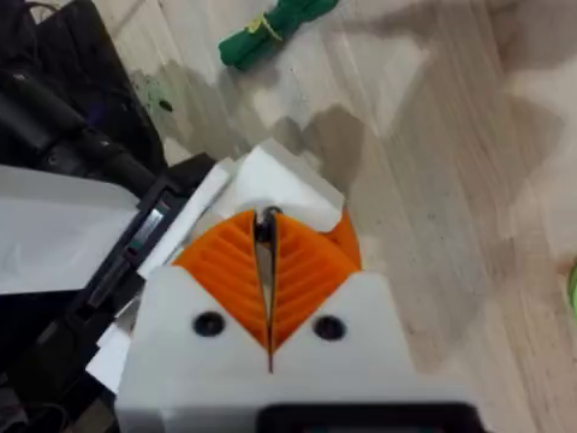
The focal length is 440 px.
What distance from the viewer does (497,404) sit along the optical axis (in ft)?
1.324

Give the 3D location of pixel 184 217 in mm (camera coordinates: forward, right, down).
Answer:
(200, -48, 0)

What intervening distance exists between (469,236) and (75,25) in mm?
382

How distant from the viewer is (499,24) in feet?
0.991

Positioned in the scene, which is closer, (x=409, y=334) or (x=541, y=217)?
(x=541, y=217)

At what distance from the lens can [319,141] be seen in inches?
14.34

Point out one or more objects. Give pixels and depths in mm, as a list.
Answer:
- dark green toy vegetable [272,29]: 322 mm

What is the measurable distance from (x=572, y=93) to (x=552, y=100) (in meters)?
0.012

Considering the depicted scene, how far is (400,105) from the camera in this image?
337 mm

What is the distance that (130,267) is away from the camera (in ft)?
0.699

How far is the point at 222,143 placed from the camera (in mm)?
390

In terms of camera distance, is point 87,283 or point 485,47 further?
point 485,47

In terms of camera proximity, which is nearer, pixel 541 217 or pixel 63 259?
pixel 63 259

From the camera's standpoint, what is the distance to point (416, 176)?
352 millimetres

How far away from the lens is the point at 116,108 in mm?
388

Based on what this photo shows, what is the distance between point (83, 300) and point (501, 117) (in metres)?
0.297

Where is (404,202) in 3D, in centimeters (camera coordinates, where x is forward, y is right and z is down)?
(36.2, 9.3, -1.1)

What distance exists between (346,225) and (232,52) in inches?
7.31
